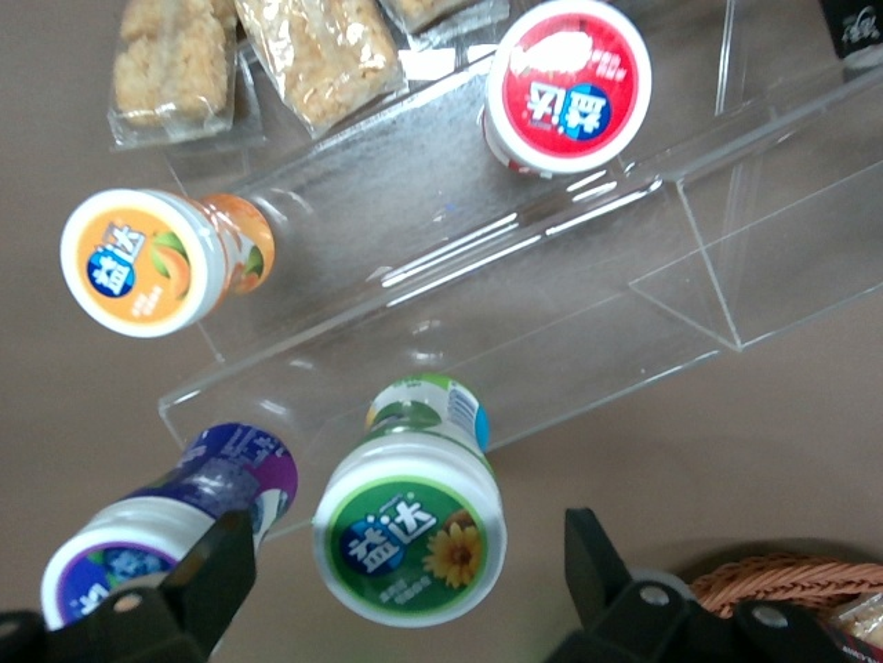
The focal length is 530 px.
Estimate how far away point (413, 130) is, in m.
0.33
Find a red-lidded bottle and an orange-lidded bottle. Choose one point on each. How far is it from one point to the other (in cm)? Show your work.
Red-lidded bottle: at (569, 84), depth ~ 17.6 cm
Orange-lidded bottle: at (142, 261), depth ~ 19.3 cm
Difference in the image plane ~ 16.2 cm
Depth difference = 19.3 - 17.6 = 1.7 cm
Total distance = sqrt(difference in the image plane**2 + depth difference**2) = sqrt(16.2**2 + 1.7**2) = 16.3 cm
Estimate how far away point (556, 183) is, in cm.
33.7
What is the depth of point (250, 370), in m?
0.23
